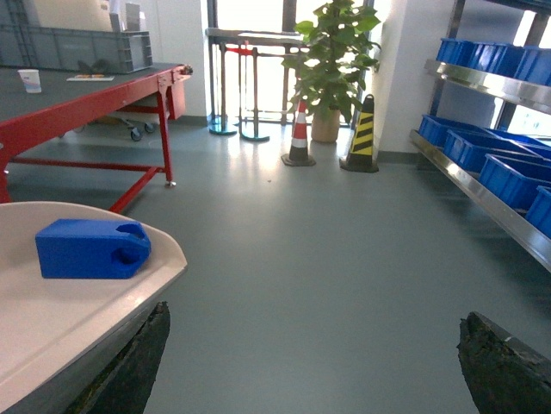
Depth of pixel (142,298) from the viewer, in centimeters?
Roughly 29.3 centimetres.
Between pixel (472,55) and pixel (107,349), which is at greater depth?
I think pixel (472,55).
How far from the camera would you say pixel (473,153) is, in centimeters?
Estimated at 219.8 centimetres.
More than 50 centimetres between the camera and pixel (64,360)? Return a boolean.
false
